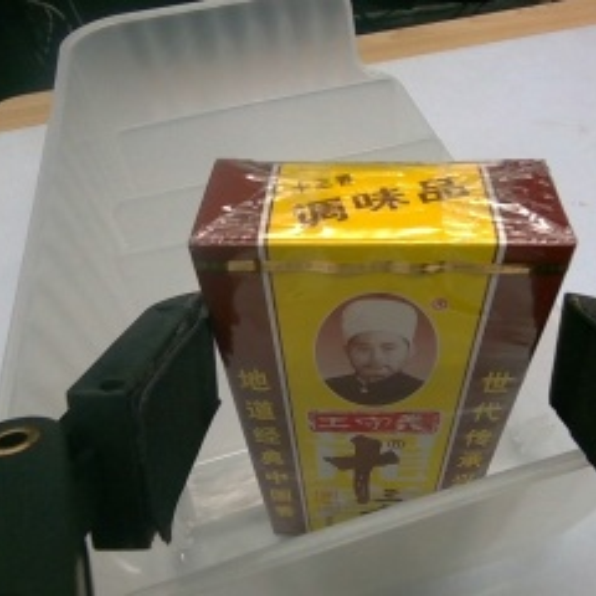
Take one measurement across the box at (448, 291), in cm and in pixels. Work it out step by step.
Actual size: about 5.8 cm
Endpoints: (224, 358), (569, 255)
Size in the image = sqrt((569 - 224)^2 + (358 - 255)^2) = 360 px
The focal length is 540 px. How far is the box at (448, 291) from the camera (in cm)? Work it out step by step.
Depth = focal length * actual size / size in the image = 540 * 5.8 / 360 = 8.7 cm
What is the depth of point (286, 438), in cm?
11.3
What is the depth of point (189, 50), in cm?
24.5
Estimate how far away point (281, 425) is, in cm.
10.9
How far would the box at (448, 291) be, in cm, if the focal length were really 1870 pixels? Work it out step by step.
Depth = focal length * actual size / size in the image = 1870 * 5.8 / 360 = 30.1 cm
